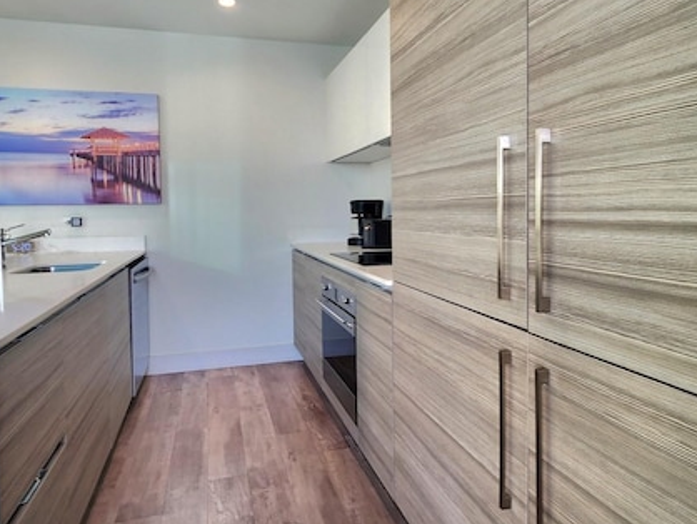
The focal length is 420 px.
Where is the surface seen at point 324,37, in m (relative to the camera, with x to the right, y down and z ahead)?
(-0.20, -1.77, 3.15)

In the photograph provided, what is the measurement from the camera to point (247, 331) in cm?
337

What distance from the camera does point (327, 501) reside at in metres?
1.79

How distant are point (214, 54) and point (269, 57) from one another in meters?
0.42

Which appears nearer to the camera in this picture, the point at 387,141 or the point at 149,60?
the point at 387,141

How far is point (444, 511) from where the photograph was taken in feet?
4.16

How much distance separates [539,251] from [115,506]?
1900 millimetres

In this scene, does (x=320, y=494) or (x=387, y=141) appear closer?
(x=320, y=494)

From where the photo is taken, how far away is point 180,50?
3.03m

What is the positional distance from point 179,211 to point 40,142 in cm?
103

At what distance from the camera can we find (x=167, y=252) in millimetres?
3160

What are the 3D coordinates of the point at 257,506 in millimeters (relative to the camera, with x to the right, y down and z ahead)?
(-375, 982, 1750)

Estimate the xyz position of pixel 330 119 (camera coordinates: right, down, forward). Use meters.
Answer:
(-0.14, -1.10, 3.10)

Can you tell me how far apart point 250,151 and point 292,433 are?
2098mm

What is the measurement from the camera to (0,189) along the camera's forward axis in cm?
279

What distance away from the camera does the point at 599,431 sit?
0.77m

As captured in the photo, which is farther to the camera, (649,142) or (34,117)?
(34,117)

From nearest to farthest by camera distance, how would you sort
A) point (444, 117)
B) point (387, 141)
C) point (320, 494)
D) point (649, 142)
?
point (649, 142), point (444, 117), point (320, 494), point (387, 141)

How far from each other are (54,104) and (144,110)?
0.60 meters

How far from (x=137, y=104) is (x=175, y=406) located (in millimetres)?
2149

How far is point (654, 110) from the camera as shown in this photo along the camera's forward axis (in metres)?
0.63

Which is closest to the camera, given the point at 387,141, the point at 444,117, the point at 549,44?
the point at 549,44

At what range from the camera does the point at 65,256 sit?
2.63 metres
